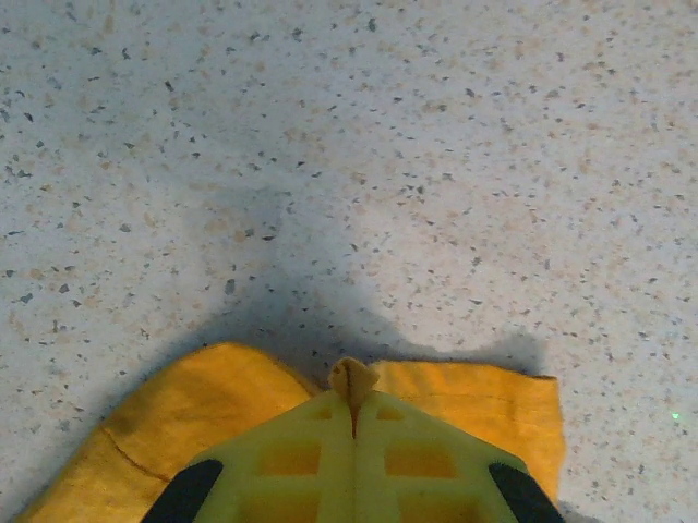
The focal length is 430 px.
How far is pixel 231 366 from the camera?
13.9 centimetres

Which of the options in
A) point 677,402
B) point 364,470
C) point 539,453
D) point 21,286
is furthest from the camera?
point 677,402

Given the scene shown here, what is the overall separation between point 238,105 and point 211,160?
0.021 metres

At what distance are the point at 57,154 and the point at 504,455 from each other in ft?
0.477

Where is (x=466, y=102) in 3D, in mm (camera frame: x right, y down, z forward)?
(45, -60, 161)

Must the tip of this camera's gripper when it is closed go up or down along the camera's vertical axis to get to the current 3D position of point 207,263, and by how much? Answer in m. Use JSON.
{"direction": "up", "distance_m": 0.033}

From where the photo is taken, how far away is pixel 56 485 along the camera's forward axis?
131 mm

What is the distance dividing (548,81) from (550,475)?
160 millimetres

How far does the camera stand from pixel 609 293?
0.186 meters

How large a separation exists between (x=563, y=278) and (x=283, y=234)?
119 mm

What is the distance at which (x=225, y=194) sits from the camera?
0.143 m

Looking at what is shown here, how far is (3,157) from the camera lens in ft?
0.414

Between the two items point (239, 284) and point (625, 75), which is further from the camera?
point (625, 75)

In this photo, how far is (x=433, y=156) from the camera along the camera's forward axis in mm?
160

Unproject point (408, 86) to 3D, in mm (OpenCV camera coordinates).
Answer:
(22, -64, 155)

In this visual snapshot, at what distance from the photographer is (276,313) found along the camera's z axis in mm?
150

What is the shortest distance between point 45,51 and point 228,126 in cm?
5.6

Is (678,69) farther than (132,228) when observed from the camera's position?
Yes

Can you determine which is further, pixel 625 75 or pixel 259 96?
pixel 625 75

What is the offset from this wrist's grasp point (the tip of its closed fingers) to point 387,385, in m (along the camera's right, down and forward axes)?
(0.013, 0.012, 0.063)

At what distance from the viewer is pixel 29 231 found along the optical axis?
5.09 inches

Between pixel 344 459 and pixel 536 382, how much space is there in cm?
12.8

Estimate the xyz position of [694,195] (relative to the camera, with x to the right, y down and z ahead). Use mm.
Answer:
(159, -30, 194)

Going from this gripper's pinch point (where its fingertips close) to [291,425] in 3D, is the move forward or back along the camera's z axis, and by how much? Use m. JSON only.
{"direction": "back", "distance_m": 0.018}

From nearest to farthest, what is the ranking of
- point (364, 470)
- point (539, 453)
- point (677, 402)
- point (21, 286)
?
point (364, 470), point (21, 286), point (539, 453), point (677, 402)

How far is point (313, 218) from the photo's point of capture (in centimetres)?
15.1

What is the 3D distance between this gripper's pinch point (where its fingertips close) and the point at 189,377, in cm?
6.9
